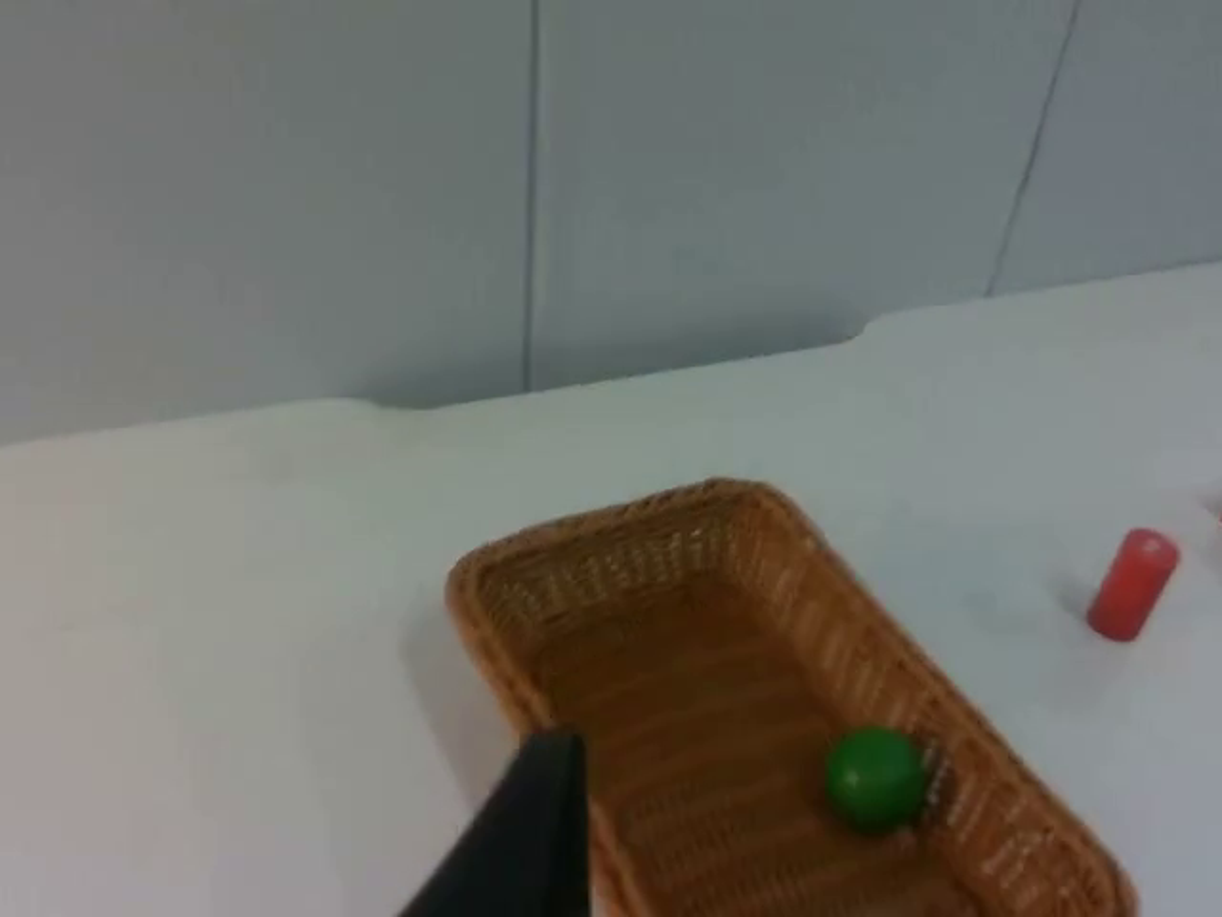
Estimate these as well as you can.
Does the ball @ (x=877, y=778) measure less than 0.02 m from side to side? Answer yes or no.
No.

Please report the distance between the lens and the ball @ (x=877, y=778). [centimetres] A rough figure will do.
Maybe 51 cm.

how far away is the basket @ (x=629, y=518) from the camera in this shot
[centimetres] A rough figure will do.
About 62 cm from the camera.

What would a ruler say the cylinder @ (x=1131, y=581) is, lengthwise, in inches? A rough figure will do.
I'd say 3 in.

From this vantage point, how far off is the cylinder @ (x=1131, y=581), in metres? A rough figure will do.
Close to 0.64 m.

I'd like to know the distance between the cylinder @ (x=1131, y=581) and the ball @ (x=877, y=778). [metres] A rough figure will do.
My estimate is 0.22 m.

